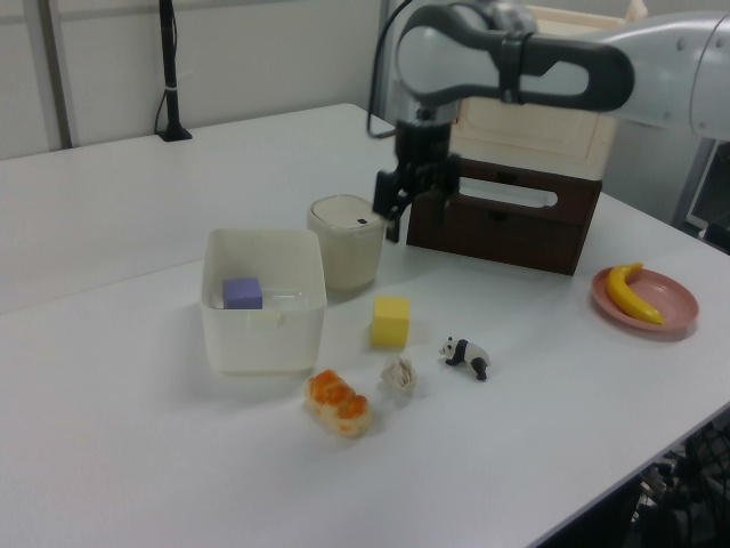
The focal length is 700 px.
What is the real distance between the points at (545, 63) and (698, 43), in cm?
13.0
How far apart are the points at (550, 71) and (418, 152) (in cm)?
27.0
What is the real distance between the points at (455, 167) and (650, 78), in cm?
38.0
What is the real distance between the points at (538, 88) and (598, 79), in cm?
5.7
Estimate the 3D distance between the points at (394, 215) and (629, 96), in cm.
37.2
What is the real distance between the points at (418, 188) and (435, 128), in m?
0.085
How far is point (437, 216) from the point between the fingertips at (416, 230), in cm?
4.4
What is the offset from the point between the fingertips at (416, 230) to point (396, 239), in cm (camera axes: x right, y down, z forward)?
-3.1, 1.5, -3.7
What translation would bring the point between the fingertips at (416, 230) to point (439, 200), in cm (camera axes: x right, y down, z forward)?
3.4, -4.3, 0.8
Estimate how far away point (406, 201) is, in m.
0.932
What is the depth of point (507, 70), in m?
0.679
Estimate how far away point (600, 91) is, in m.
0.639
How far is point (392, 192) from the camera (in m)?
0.912
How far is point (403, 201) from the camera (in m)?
0.935
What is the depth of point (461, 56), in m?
0.702
